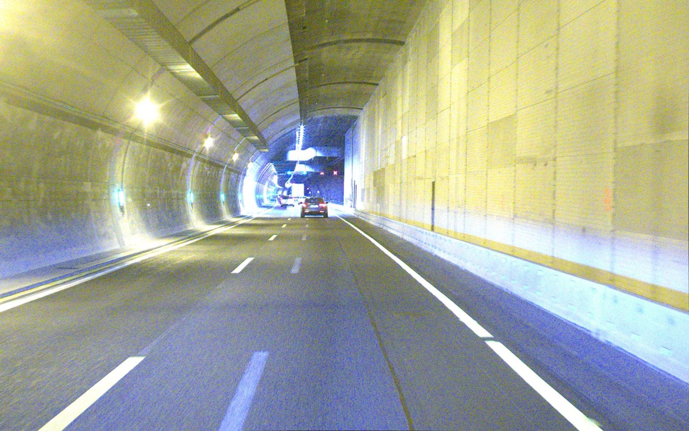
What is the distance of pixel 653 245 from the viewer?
14038 mm

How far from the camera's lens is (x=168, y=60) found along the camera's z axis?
106ft

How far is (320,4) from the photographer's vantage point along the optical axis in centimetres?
4144

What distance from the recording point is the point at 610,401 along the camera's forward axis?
8936 millimetres

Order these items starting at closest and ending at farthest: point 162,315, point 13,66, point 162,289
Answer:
point 162,315, point 162,289, point 13,66

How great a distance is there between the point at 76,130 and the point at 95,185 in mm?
3139

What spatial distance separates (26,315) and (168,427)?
7548 millimetres

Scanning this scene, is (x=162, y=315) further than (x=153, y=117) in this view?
No

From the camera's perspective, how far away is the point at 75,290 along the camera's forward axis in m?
19.1

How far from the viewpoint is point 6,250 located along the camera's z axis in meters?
21.0

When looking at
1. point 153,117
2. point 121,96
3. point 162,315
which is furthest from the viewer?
point 153,117

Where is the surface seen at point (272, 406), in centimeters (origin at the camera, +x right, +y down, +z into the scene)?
(-50, 137, 873)

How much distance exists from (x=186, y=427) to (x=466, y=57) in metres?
27.6

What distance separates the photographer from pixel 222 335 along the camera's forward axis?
13.0 meters

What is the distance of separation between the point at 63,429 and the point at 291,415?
4.95 feet

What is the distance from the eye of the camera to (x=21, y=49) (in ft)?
66.9

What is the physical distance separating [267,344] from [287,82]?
4683cm

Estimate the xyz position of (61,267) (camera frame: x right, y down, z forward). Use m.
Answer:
(-5.35, 1.05, 23.38)

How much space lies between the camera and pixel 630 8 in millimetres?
15390

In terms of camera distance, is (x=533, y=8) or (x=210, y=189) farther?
(x=210, y=189)

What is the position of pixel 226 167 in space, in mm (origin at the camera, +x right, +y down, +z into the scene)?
(-6341, -2410, 67697)

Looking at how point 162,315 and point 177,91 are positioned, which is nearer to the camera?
point 162,315

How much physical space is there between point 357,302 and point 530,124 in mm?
7584
